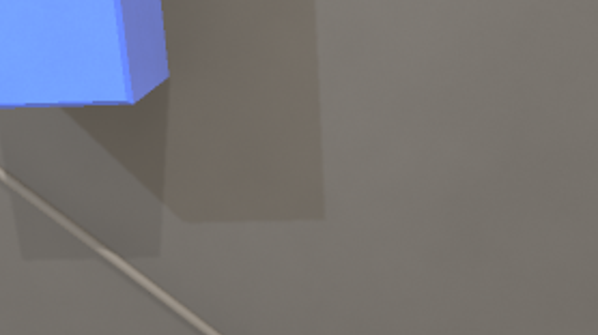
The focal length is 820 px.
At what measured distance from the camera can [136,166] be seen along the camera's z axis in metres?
0.237

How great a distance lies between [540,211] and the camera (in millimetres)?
231

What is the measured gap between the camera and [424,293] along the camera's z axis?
0.241 meters

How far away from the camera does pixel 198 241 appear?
0.796 ft

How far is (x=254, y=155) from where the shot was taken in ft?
0.766
